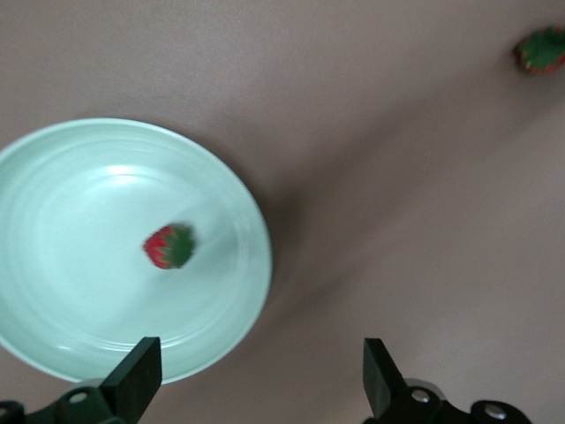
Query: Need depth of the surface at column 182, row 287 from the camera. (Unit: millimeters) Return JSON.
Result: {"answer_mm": 260}
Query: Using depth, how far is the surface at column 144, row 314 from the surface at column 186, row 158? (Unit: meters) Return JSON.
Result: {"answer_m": 0.13}
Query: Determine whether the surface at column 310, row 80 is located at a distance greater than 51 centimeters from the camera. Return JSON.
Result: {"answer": false}
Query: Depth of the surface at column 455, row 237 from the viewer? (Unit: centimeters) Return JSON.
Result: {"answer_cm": 30}
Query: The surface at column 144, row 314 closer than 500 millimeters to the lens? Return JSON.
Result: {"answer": true}
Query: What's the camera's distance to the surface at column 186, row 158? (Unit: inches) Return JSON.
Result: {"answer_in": 9}
